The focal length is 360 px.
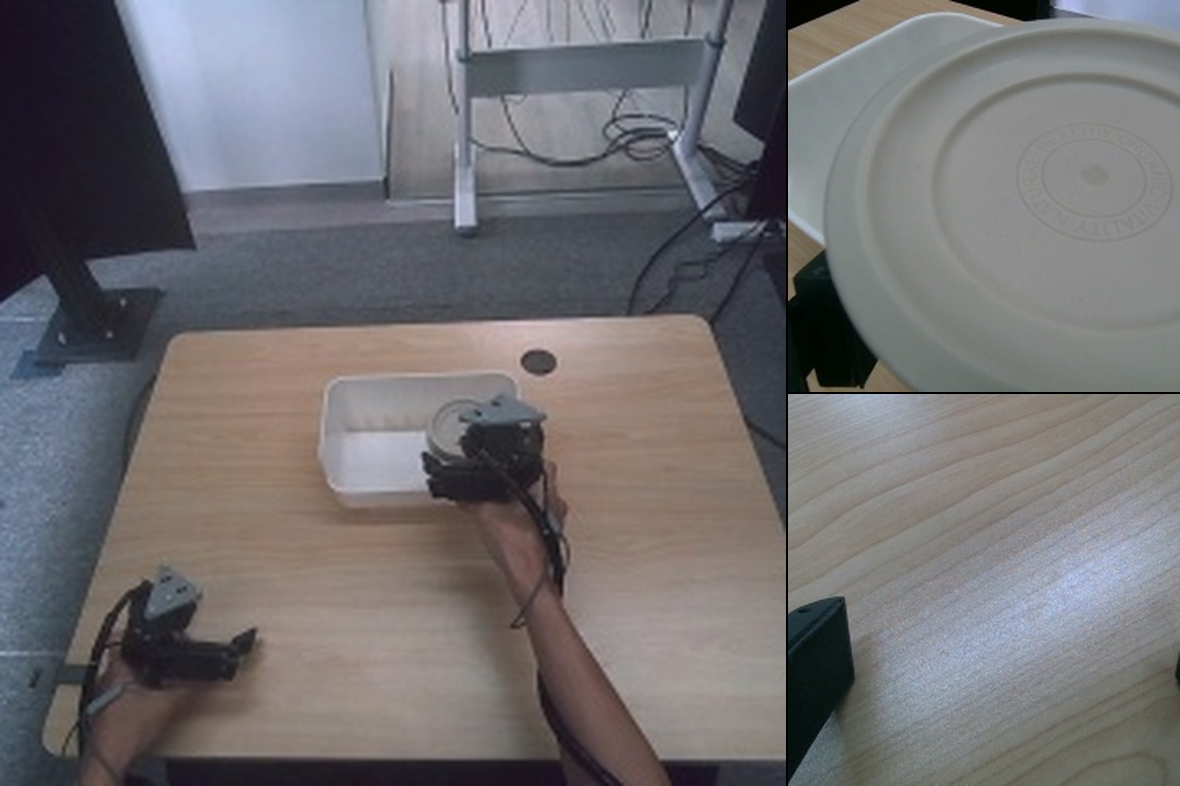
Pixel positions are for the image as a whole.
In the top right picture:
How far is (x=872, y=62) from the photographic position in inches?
8.27

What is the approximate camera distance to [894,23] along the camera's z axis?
1.414 feet

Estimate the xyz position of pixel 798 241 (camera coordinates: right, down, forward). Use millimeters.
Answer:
(-113, 28, 239)

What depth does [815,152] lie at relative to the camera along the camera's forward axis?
20.3 cm

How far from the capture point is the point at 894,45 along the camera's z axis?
8.52 inches

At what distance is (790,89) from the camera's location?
183 mm

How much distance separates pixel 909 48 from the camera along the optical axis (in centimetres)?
22.3

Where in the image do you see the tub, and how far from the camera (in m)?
(828,106), 0.201 m

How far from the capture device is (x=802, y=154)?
0.645ft

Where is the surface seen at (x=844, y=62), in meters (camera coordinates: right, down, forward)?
(-0.072, -0.070, 0.199)

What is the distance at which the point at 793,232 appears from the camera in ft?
0.799
